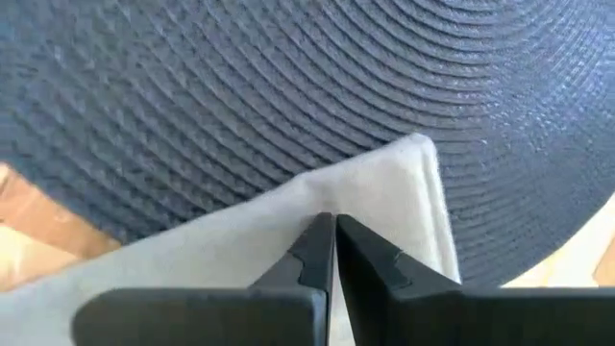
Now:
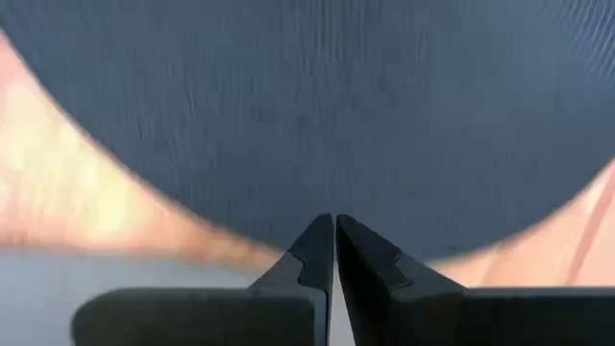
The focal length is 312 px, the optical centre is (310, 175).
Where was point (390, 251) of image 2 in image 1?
on the gripper
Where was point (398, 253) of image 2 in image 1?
on the gripper
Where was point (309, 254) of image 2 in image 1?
on the gripper
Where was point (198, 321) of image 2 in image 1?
on the gripper
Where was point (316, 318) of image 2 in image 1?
on the gripper
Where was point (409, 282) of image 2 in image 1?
on the gripper
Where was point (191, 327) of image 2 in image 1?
on the gripper
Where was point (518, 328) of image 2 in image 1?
on the gripper
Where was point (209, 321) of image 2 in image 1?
on the gripper
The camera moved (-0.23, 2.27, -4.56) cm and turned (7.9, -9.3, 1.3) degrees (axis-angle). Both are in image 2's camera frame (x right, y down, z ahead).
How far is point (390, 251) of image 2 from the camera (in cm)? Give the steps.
In image 1: it moves with the camera, so can't triangulate
Estimated depth ≈ 7.5 cm
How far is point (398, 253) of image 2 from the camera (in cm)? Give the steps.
In image 1: it moves with the camera, so can't triangulate
Estimated depth ≈ 7.4 cm
